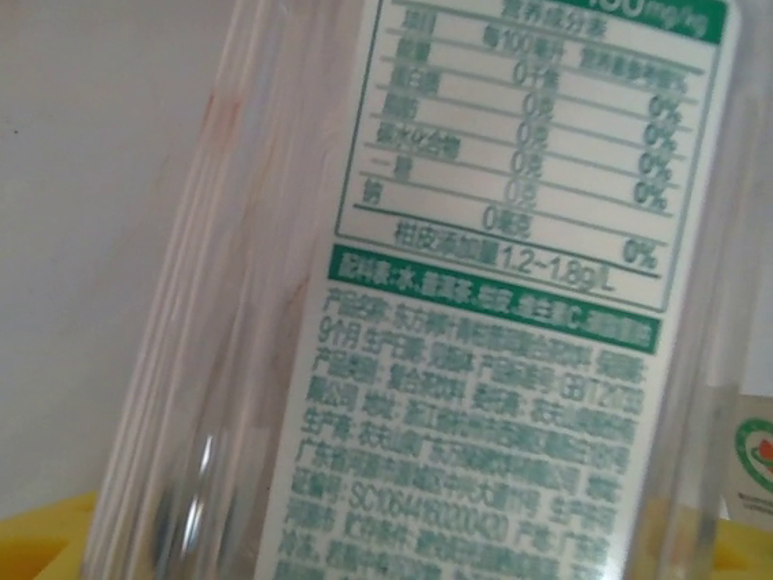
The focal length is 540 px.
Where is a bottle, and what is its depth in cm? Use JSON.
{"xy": [432, 396], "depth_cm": 4.8}
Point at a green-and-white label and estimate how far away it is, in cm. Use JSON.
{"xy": [498, 281], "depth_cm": 4.8}
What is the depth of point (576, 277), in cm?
4.9
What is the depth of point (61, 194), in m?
0.098
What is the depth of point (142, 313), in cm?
9.6
